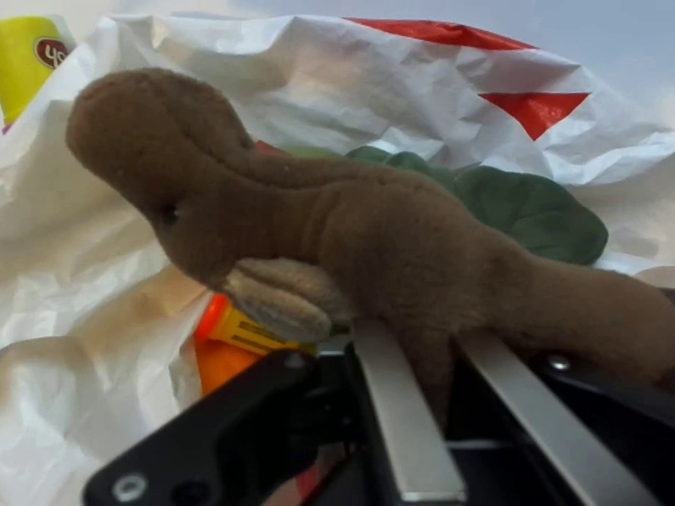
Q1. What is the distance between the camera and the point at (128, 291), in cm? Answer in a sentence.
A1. I'd estimate 24.2 cm.

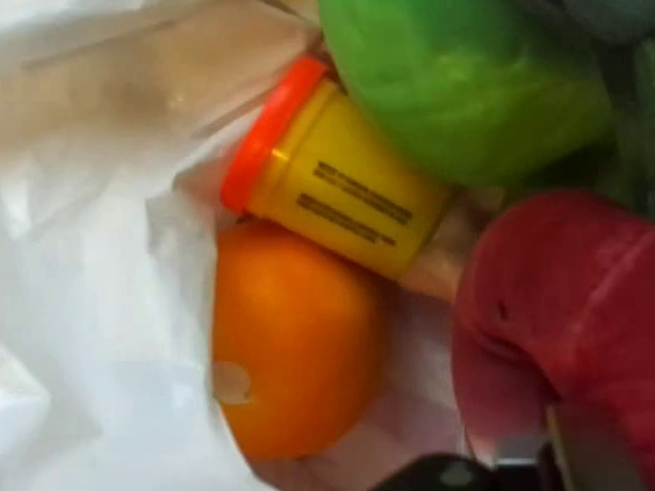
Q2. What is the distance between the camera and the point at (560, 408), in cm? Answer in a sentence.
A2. I'd estimate 12.7 cm.

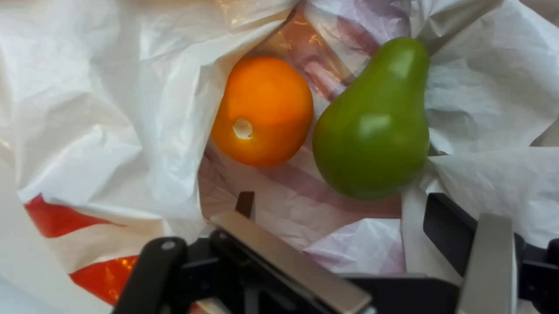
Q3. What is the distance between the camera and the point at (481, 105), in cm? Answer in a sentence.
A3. I'd estimate 16.6 cm.

